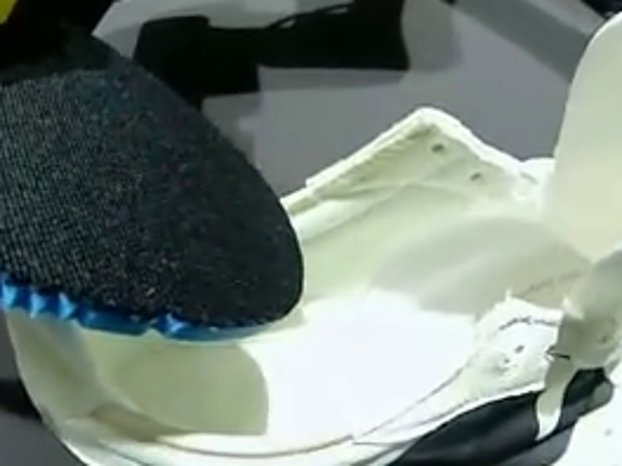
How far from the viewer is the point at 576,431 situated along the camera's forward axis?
142 mm

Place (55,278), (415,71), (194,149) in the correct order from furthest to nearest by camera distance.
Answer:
(415,71) → (194,149) → (55,278)

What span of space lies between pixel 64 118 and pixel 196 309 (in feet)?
0.143

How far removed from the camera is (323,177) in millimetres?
139

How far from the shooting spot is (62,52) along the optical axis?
0.096 meters

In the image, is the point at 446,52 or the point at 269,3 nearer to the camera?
the point at 446,52

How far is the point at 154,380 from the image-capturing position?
115 millimetres

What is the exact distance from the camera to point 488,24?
425 mm

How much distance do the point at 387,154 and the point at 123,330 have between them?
8.7 cm

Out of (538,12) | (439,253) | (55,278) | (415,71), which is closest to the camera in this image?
(55,278)

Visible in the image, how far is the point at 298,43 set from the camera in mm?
389

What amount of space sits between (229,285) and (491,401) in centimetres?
6.8

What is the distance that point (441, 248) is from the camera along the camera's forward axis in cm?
16.5

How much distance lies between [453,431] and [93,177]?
97 mm

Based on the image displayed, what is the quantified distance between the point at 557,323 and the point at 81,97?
0.112m

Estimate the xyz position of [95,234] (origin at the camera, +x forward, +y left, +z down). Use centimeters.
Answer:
(6.9, 3.1, -0.1)

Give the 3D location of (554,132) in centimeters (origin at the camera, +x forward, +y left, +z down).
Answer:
(31.9, -17.2, -7.6)

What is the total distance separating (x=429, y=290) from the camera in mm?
182

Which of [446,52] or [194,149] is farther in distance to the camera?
[446,52]

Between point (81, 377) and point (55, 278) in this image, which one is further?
point (81, 377)

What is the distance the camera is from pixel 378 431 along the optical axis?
102mm

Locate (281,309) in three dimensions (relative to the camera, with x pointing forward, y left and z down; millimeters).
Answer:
(93, 6, 14)
